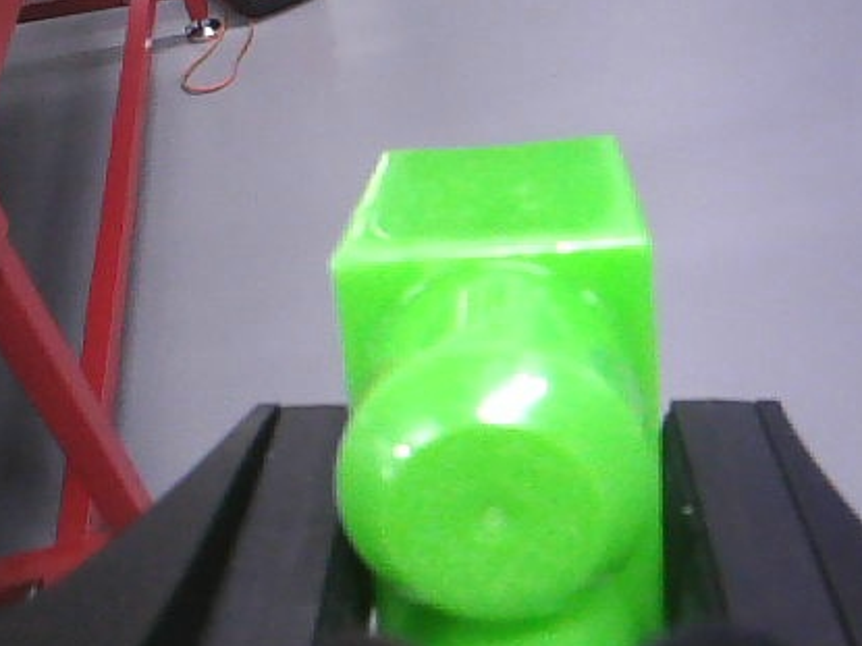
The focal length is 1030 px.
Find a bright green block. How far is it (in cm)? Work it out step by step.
Pixel: (503, 468)
Edge pixels: (347, 434), (656, 428)
Apparent size = √((656 − 347)² + (434 − 428)²) = 309 px
Physical size ≈ 2.8 cm
Depth = focal length × physical size / apparent size = 1030 × 2.8 / 309 = 9.3 cm
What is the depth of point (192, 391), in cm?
154.4
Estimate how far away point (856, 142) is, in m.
1.826
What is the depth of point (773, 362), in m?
1.487
